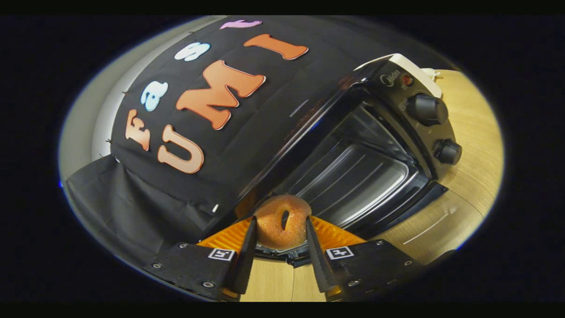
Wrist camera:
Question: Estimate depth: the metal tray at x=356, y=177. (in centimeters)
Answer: 20.5 cm

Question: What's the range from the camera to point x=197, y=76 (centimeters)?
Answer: 49.1 cm

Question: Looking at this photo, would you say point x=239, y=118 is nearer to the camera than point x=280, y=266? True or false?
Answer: false

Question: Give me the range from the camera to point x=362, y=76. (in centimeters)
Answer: 9.8 cm

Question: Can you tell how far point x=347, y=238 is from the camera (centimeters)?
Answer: 8.5 cm

